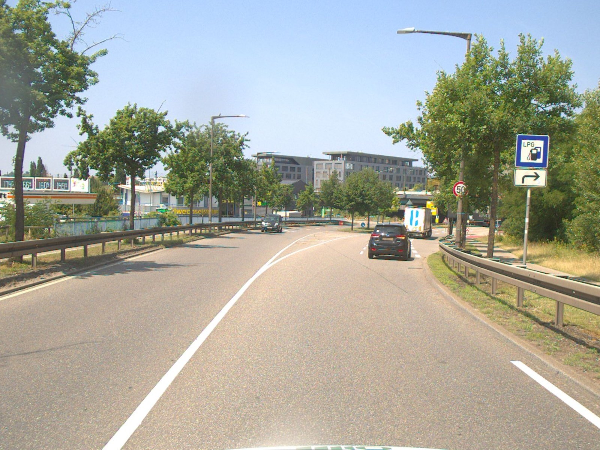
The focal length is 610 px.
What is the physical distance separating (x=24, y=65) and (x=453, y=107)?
10938 mm

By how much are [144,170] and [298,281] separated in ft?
49.5

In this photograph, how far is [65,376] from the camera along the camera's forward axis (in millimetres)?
5951

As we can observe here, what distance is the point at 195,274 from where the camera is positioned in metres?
16.3

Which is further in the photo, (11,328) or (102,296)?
(102,296)

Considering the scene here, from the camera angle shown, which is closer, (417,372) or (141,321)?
(417,372)

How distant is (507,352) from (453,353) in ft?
2.30

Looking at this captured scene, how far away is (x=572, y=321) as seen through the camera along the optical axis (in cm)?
907

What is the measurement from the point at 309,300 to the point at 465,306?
2979mm

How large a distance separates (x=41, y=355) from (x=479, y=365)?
15.8 ft

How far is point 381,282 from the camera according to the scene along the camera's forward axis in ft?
52.0

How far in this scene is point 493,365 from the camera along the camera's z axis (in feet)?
21.6

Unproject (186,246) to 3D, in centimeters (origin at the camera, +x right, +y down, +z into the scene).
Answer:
(-540, 100, 2897)

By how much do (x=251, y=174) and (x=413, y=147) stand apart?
2785 centimetres

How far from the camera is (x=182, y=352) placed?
23.0ft

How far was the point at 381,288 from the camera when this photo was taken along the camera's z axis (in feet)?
47.2

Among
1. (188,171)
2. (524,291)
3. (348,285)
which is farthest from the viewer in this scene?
(188,171)

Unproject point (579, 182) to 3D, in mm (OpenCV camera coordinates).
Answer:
(12655, -1819, 27173)

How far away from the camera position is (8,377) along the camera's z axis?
228 inches

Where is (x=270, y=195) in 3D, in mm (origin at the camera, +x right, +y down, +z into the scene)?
(-3784, -3583, 77956)

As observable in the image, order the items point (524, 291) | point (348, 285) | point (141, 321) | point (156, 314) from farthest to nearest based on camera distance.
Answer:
1. point (348, 285)
2. point (524, 291)
3. point (156, 314)
4. point (141, 321)

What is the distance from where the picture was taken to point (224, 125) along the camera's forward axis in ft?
176

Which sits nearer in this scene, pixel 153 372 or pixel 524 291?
pixel 153 372
